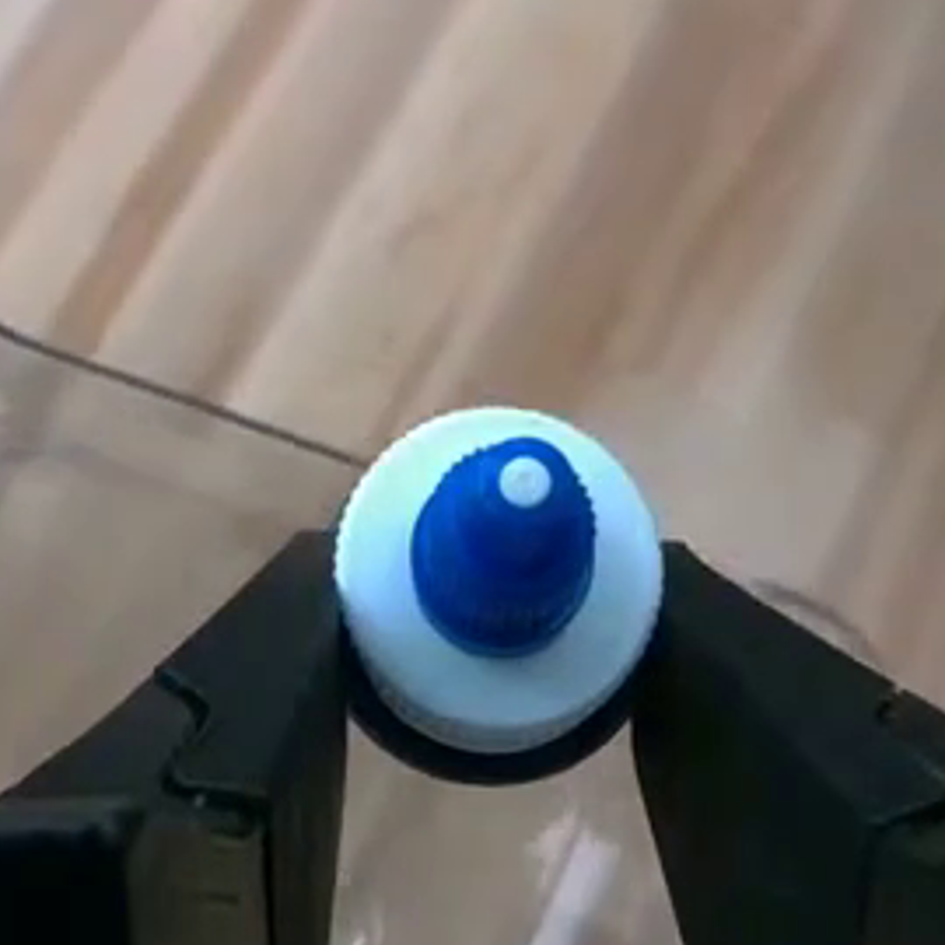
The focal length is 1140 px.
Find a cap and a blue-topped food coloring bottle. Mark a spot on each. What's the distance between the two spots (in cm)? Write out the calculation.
Cap: at (379, 659), depth ≈ 8.8 cm
Blue-topped food coloring bottle: at (502, 565), depth ≈ 8.0 cm
Gap across the image ≈ 1.2 cm
Depth gap = 8.8 - 8.0 = 0.8 cm
Total distance = √(gap across the image² + depth gap²) = √(1.2² + 0.8²) = 1.4 cm
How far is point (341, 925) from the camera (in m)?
0.293
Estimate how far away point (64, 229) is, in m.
0.349
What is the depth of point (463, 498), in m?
0.080
